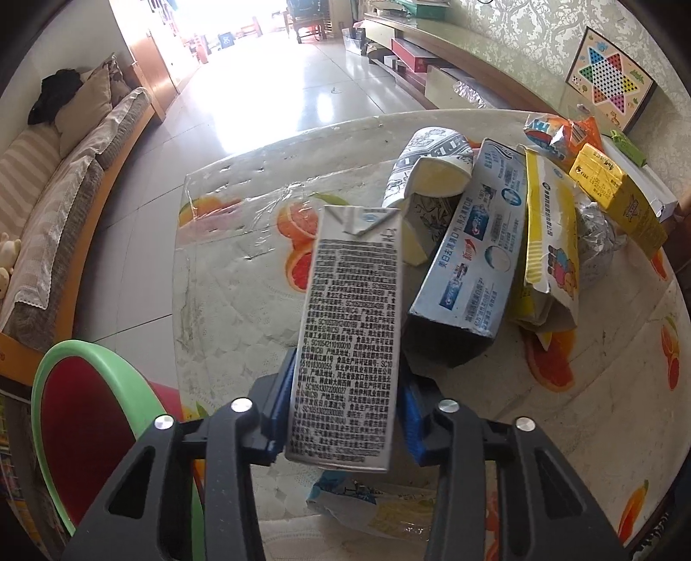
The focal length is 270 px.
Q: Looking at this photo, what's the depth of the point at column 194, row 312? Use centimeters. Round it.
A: 16
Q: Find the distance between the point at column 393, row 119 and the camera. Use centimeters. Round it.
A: 23
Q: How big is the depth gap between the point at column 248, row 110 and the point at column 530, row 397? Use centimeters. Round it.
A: 99
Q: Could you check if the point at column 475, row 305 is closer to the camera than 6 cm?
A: no
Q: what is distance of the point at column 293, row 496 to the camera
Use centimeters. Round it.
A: 11
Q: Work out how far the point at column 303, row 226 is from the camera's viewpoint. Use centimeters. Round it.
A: 18
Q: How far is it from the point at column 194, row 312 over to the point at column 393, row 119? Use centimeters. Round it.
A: 25
